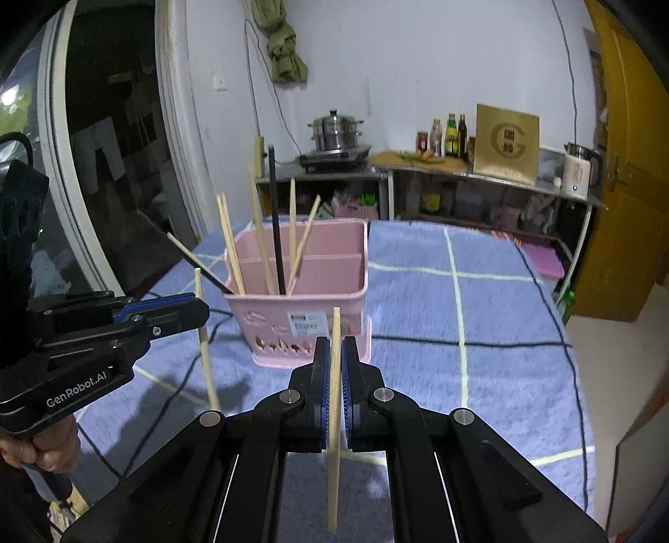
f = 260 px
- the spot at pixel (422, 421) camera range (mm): 64
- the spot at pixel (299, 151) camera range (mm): 1587
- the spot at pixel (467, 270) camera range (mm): 403
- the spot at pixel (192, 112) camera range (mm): 862
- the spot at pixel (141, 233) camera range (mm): 2676
